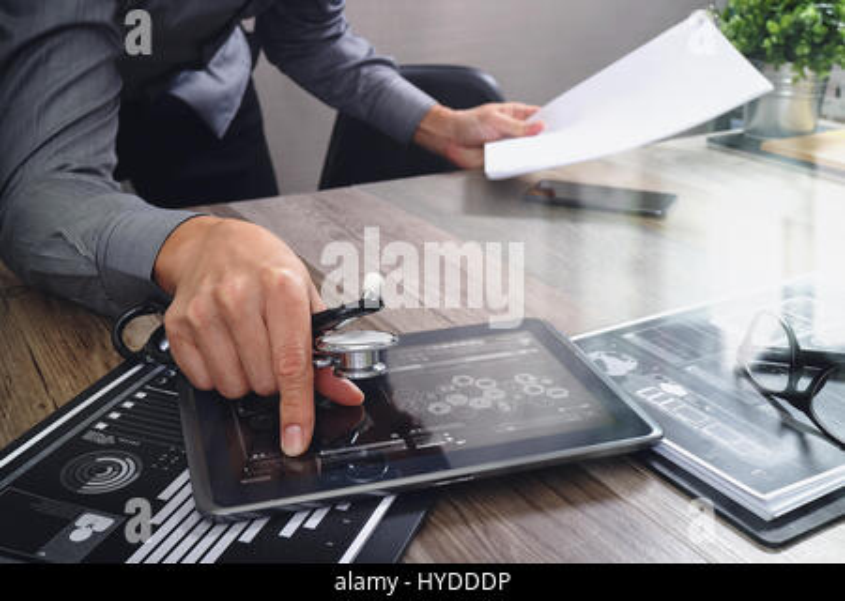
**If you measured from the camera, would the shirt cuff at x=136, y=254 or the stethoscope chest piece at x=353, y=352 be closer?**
Closer: the stethoscope chest piece

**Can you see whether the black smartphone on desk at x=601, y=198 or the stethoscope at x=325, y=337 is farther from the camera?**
I think the black smartphone on desk.

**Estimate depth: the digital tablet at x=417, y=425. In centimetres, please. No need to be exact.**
The digital tablet at x=417, y=425 sits about 66 cm away.

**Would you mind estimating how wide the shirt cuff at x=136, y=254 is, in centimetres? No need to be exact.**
Approximately 7 cm.

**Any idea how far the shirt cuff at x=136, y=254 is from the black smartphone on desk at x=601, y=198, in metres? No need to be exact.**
It comes to 0.46 m.

